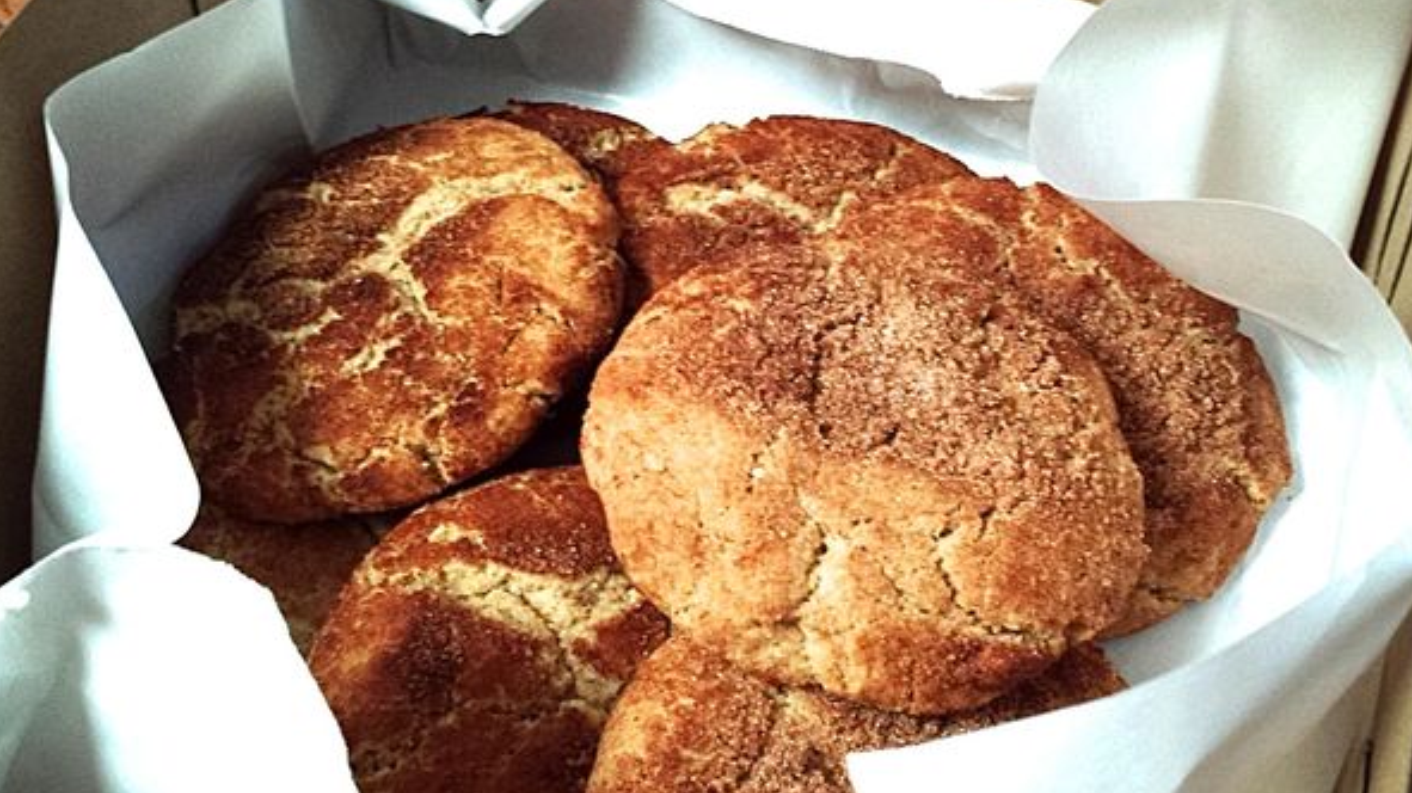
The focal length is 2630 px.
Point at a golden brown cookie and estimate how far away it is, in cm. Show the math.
Pixel: (863, 476)
Opposite edges: (596, 380), (1136, 567)
Apparent size = √((1136 − 596)² + (567 − 380)²) = 571 px
True size ≈ 9.2 cm
Depth = focal length × true size ÷ apparent size = 2630 × 9.2 ÷ 571 = 42.4 cm
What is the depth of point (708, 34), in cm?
55.7
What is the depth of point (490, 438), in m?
0.466
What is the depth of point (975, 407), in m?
0.431
